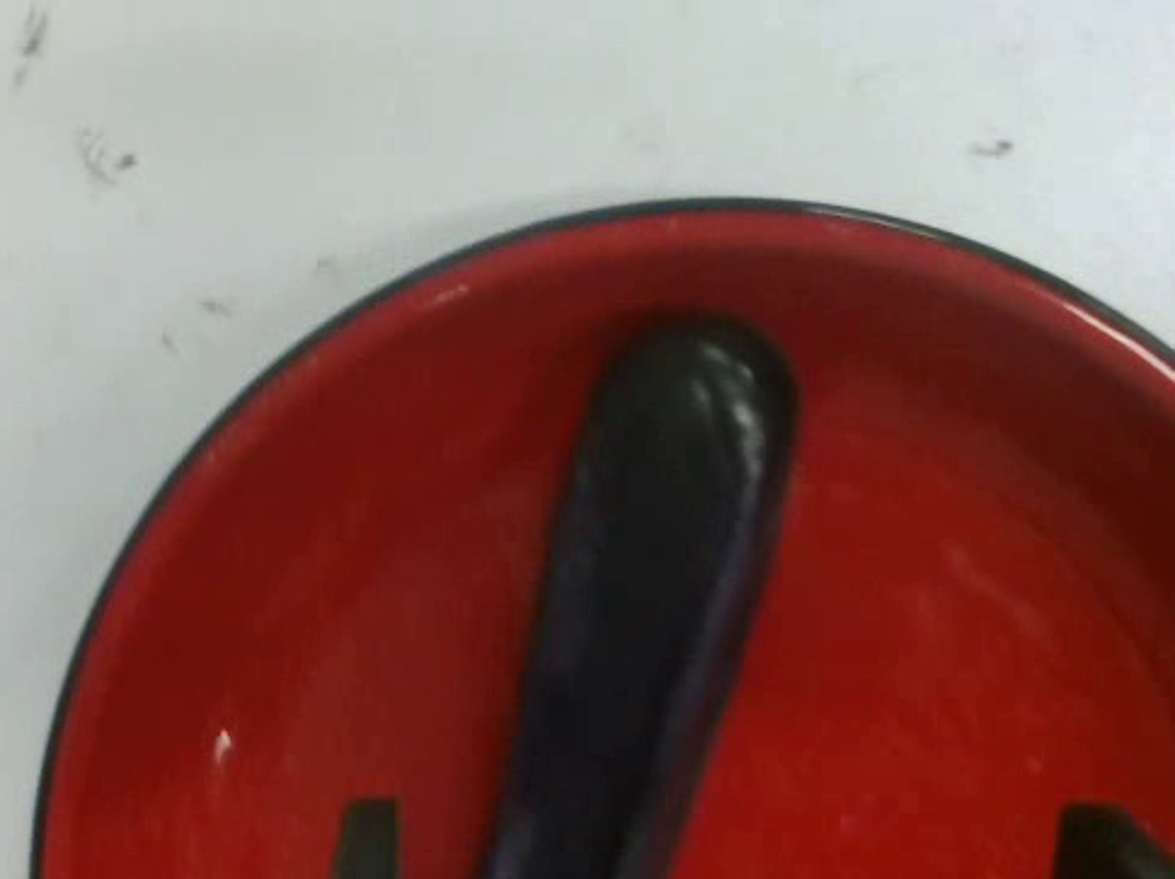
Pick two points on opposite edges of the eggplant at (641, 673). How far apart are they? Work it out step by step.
Real size ~ 3.7 cm
Edges: (530, 639), (727, 699)
Size in pixels = sqrt((727 - 530)**2 + (699 - 639)**2) = 206 px
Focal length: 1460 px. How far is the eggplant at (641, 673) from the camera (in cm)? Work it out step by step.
Depth = focal length * real size / size in pixels = 1460 * 3.7 / 206 = 26.2 cm
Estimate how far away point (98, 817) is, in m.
0.287
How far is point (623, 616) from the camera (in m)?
0.260
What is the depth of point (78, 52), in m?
0.337
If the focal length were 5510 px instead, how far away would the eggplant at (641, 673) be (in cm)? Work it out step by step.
Depth = focal length * real size / size in pixels = 5510 * 3.7 / 206 = 99.0 cm
